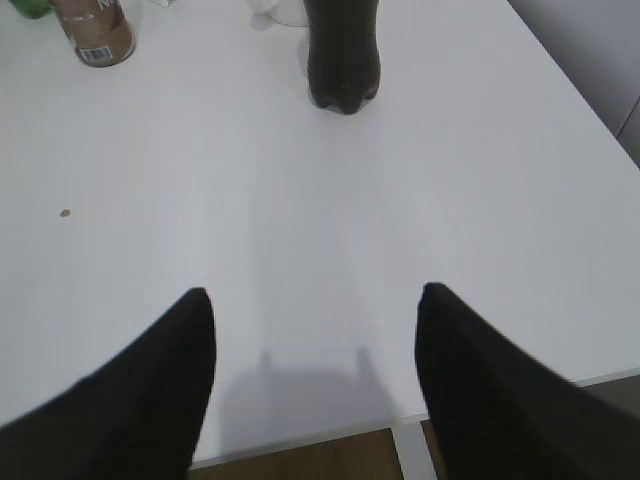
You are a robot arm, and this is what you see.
Of the dark bottle near (x=342, y=55) and the coffee near (x=95, y=28), which has the smaller depth? Reply in plain English. Looks like the dark bottle.
how far away is the dark bottle near (x=342, y=55) from the coffee near (x=95, y=28)
Answer in centimeters. Reply in plain English. Close to 22.6 centimetres.
Tell me if point (x=121, y=207) is beyond 19 centimetres from the camera. yes
